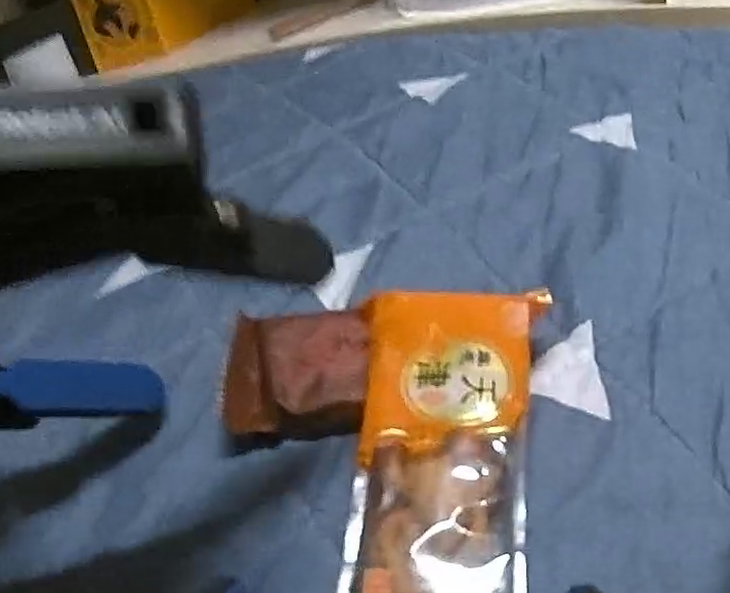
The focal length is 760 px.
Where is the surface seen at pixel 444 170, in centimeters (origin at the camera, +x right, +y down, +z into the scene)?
(3.7, -6.0, 35.4)

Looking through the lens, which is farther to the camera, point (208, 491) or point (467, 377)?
point (208, 491)

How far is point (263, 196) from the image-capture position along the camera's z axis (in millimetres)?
375

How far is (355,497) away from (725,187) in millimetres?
213

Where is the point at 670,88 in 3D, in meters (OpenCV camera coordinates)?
(0.161, -0.117, 0.378)

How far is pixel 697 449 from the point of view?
213 mm

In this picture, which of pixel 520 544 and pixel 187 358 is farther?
pixel 187 358

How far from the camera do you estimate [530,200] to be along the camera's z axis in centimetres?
32.2

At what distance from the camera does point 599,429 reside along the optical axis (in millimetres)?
227

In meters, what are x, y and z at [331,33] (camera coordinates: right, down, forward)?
(-0.028, -0.208, 0.575)

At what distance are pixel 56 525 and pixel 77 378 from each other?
55mm

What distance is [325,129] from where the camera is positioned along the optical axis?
416 mm

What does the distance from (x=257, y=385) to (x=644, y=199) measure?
177 millimetres

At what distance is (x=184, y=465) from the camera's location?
0.25 m

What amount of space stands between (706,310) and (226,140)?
292 millimetres

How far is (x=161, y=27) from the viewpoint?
2.221 ft

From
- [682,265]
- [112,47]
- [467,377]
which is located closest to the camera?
[467,377]

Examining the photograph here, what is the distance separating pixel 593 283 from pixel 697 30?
258mm

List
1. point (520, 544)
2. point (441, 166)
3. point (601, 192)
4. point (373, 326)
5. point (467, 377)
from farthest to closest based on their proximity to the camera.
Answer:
point (441, 166) → point (601, 192) → point (373, 326) → point (467, 377) → point (520, 544)

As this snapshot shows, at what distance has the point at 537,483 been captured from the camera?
21.7 centimetres

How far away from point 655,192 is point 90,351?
0.25m

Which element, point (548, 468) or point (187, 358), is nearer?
point (548, 468)

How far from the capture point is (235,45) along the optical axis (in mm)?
634
